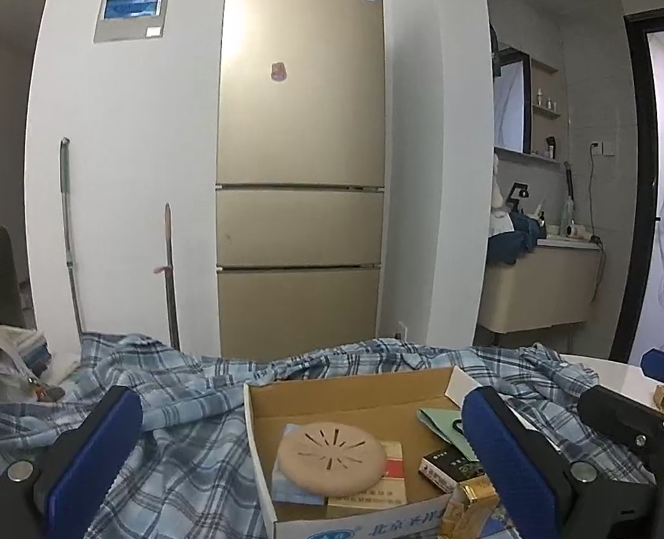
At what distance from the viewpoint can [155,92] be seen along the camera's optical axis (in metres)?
1.384

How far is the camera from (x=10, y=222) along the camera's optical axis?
2.490 meters

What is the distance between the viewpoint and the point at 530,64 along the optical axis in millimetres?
1787

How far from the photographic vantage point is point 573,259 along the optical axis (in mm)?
1554

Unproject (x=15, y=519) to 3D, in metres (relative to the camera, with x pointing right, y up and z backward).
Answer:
(-0.059, -0.048, -0.042)

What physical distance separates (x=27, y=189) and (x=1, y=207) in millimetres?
1781

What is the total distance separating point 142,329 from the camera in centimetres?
157.1

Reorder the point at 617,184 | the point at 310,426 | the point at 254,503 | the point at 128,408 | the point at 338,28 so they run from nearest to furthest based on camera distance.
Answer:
the point at 128,408 < the point at 254,503 < the point at 310,426 < the point at 338,28 < the point at 617,184

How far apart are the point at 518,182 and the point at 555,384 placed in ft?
5.445

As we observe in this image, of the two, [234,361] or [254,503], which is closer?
[254,503]

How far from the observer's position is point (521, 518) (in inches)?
2.70

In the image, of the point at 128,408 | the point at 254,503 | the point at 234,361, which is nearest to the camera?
the point at 128,408

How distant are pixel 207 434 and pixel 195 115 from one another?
1457 mm

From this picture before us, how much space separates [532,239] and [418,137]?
62.4cm

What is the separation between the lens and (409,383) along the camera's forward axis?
0.409 m

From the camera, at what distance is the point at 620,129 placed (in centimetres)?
159.3

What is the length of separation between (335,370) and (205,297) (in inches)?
51.31

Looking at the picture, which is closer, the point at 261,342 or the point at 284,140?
the point at 284,140

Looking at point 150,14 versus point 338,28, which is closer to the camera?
point 338,28

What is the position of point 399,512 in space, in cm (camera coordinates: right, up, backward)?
(4.6, -15.5, -20.9)

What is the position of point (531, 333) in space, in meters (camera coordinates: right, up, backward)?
(1.262, -0.395, -2.177)

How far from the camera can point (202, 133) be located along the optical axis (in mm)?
1477

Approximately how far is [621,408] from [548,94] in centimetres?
237.8
